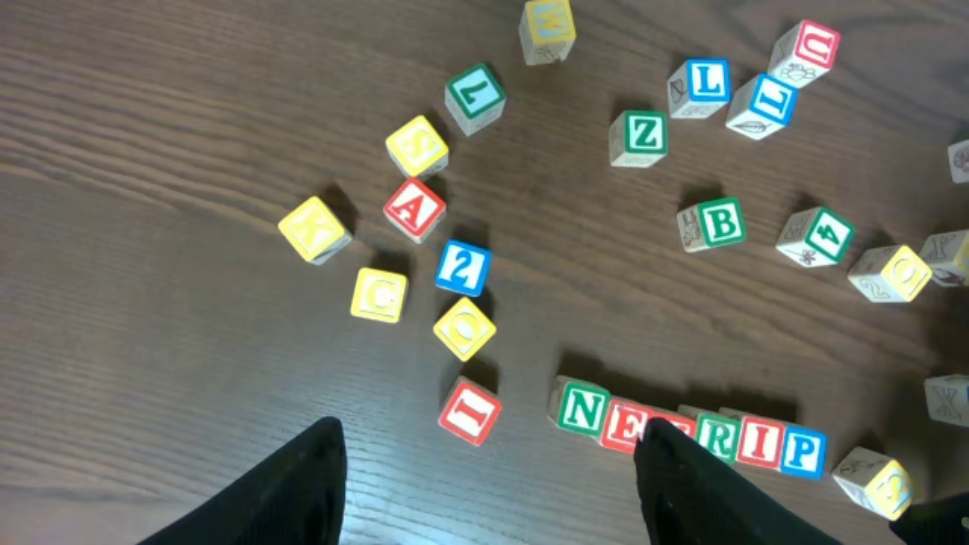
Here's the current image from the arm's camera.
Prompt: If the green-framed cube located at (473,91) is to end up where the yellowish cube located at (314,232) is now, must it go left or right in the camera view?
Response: left

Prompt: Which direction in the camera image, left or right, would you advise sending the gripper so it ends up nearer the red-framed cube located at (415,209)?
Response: left

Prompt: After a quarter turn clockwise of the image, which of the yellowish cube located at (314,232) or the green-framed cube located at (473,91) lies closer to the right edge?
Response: the green-framed cube

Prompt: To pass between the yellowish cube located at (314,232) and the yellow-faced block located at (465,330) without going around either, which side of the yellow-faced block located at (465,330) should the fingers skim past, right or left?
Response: left

